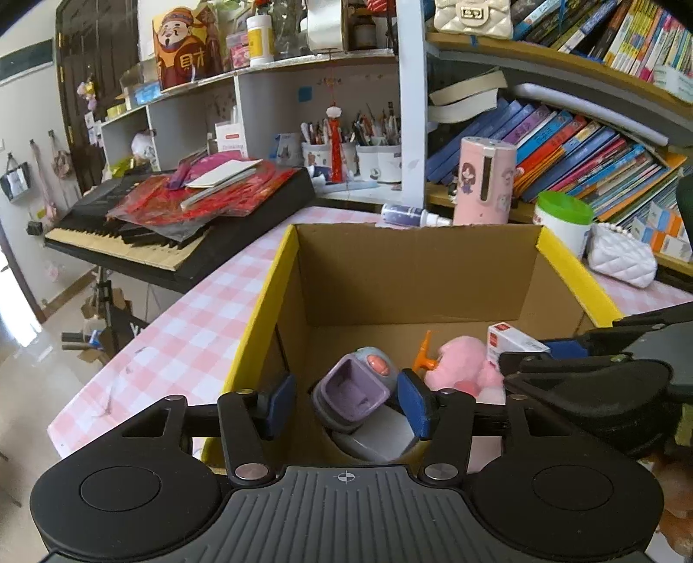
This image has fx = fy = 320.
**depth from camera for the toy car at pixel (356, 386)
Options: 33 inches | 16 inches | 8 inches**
8 inches

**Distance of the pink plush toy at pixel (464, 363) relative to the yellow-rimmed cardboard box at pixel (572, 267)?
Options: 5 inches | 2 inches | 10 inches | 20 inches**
5 inches

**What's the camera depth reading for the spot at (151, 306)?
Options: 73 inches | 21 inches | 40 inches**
40 inches

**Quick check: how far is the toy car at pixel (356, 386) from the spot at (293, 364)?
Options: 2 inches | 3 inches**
3 inches

